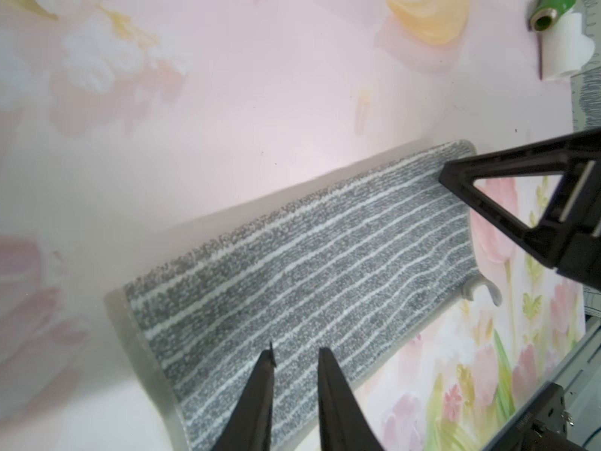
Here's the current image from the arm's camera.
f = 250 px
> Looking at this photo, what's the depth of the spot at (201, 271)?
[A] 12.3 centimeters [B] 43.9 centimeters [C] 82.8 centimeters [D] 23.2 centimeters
A
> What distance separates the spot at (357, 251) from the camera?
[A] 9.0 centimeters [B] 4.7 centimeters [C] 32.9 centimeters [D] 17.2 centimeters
D
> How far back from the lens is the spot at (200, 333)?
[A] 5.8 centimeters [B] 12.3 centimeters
B
